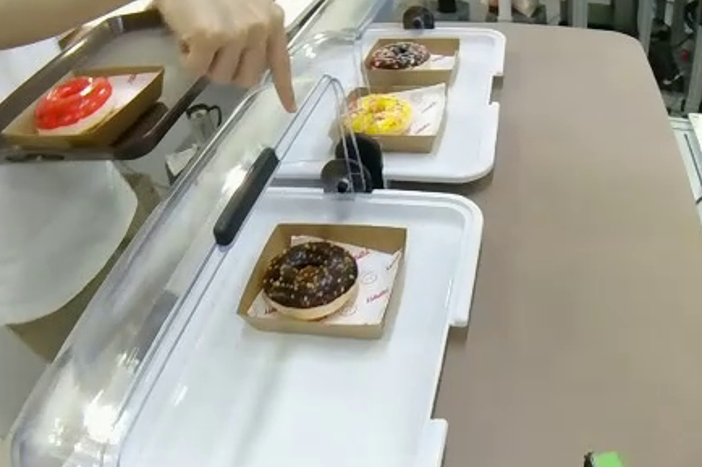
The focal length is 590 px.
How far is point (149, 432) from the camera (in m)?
0.49
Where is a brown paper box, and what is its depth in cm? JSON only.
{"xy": [130, 117], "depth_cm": 50.7}
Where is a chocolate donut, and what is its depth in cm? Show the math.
Position in the image: (309, 281)
Endpoints: (262, 280), (356, 280)
Size in the image = 356 - 262 = 94 px
Physical size: about 9.0 cm
Distance = focal length * physical size / size in the image = 590 * 9.0 / 94 = 56.5 cm
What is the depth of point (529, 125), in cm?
75.4
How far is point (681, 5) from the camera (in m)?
2.14
